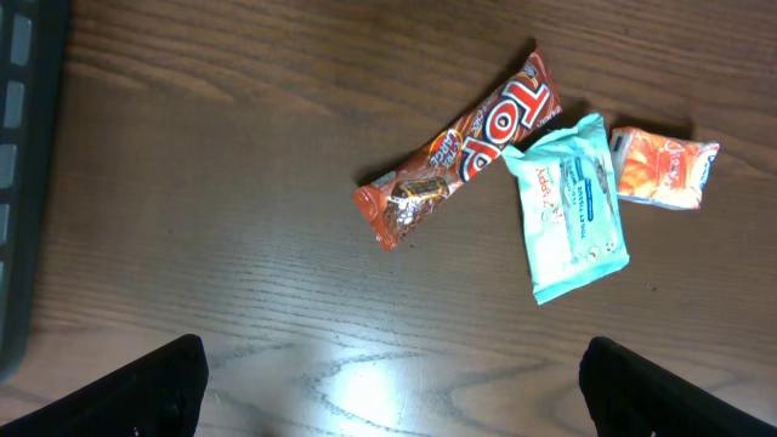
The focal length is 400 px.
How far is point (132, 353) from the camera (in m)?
0.303
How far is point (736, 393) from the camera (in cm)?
36.3
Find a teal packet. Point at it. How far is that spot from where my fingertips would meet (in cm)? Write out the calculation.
Where the fingertips would meet: pixel (387, 358), depth ≈ 9.5 cm
Teal packet: pixel (562, 170), depth ≈ 27.9 cm
Ahead = object depth - fingertip depth = 27.9 - 9.5 = 18.4 cm
Right of the fingertips ≈ 12.2 cm
Down from the fingertips ≈ -6.8 cm
Straight-line distance = √(ahead² + right² + down²) = √(18.4² + 12.2² + (-6.8)²) = 23.1 cm
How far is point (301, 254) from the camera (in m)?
0.304
